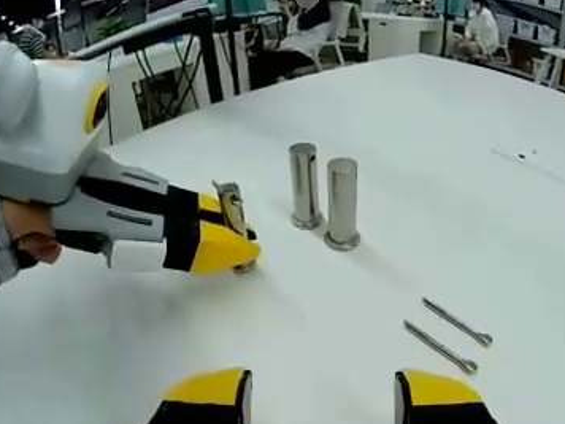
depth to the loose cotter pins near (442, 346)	163 mm
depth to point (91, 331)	197 mm
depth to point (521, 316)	167 mm
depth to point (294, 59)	2261 mm
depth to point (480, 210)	262 mm
